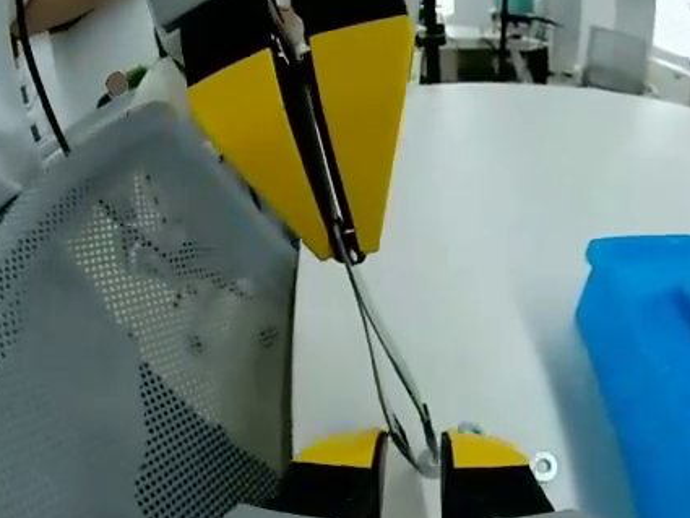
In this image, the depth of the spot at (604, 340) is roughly 5.3 inches.
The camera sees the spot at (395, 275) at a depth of 9.0 inches.
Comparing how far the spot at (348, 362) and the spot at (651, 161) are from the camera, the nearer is the spot at (348, 362).
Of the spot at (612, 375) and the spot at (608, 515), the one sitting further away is the spot at (612, 375).
